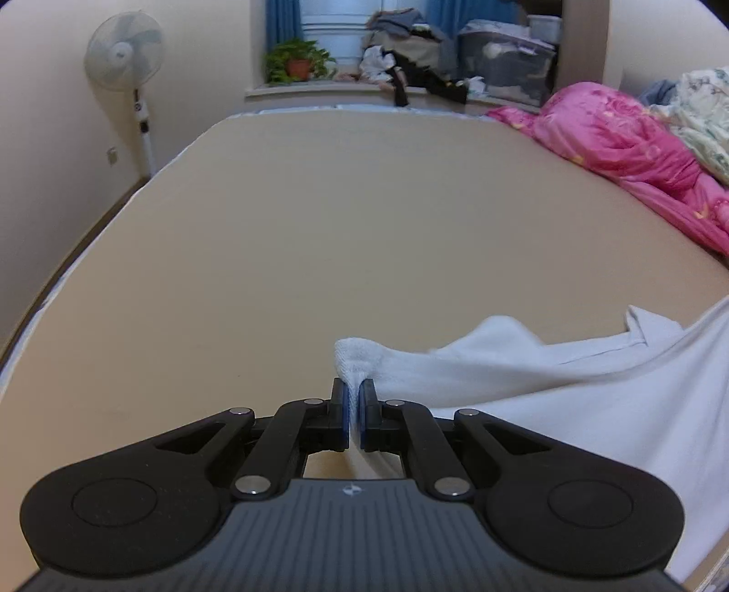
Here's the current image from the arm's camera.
Depth reading at the spot at pixel <403, 245>? 0.410 m
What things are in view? Gripper, bed, white cloth, bedding, fan, potted plant, plastic bin, curtains
What's the range from the camera to the pink quilt @ <629, 150>? 0.722 m
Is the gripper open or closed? Nearly closed
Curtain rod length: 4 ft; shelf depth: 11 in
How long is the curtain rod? The curtain rod is 4 ft long.
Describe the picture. A black gripper is over a tan bed with a white cloth on it, with bunched-up bedding to the right and a fan, a plant and a cluttered windowsill behind.
For my depth test, please say which of the tan bed @ <365, 219> and the potted plant @ <299, 62> is the farther object. the potted plant
